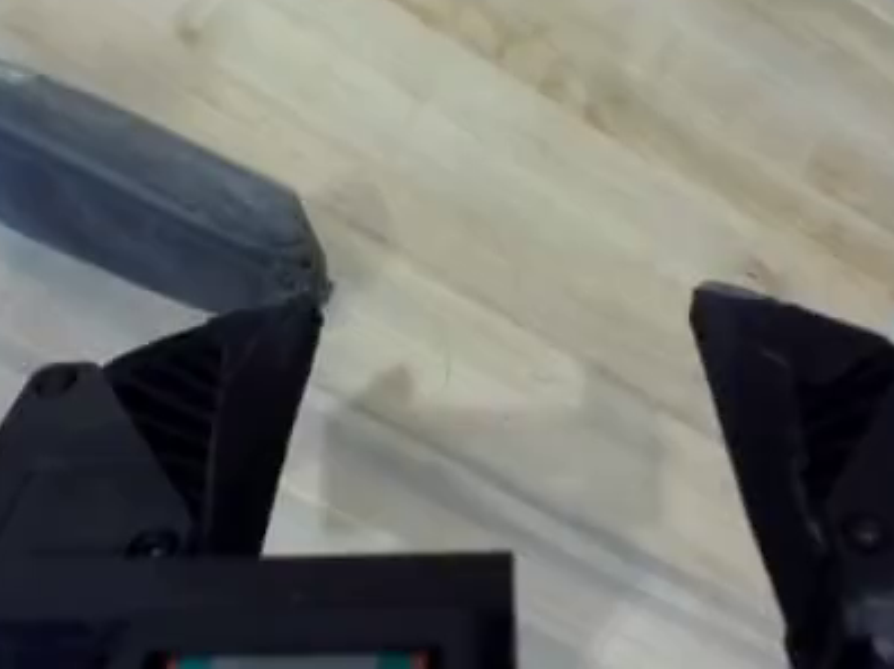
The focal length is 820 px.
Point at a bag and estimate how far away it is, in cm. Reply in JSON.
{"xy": [86, 197], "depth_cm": 38.5}
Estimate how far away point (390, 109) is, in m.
0.502
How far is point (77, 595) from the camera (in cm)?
9.9
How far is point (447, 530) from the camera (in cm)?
47.1
